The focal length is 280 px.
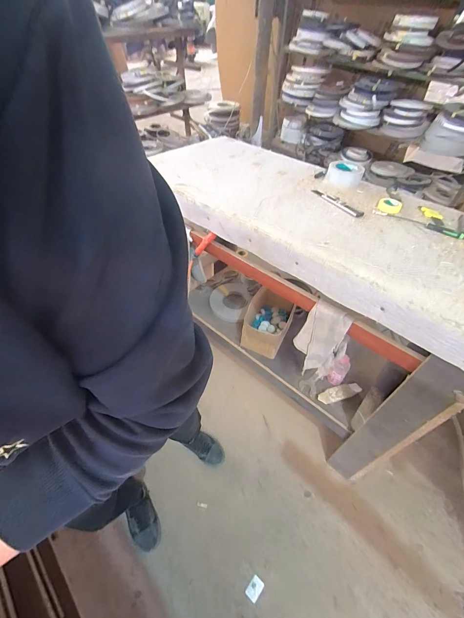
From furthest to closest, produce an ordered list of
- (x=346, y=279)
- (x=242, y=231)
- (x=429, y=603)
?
(x=429, y=603) > (x=242, y=231) > (x=346, y=279)

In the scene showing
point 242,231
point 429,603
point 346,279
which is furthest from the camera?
point 429,603

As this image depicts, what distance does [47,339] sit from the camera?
0.15m

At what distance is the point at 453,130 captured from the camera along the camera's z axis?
195.3 cm

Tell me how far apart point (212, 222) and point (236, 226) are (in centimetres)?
9.7

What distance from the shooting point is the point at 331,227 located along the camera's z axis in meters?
0.77

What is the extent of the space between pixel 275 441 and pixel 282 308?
604 millimetres

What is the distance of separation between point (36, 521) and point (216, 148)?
1182 mm

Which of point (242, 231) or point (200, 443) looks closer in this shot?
point (242, 231)

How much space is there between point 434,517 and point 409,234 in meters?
1.10

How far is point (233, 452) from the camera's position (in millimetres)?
1255

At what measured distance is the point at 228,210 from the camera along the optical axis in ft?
2.71

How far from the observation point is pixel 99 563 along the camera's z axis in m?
1.00

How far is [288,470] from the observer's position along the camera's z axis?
120.8cm

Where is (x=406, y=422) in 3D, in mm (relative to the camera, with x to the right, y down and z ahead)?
(474, 310, 767)

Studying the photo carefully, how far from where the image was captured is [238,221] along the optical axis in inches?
31.21

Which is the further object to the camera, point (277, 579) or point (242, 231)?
point (277, 579)

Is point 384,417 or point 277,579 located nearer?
point 384,417

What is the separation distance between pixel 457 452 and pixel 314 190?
4.191 feet

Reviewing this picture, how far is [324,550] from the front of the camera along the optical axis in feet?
3.40

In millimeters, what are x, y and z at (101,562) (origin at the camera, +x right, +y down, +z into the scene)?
(-463, 901, 1003)

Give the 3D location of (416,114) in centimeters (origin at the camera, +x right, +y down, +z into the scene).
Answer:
(140.4, -147.4, 214.0)

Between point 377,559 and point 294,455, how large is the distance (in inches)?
16.68
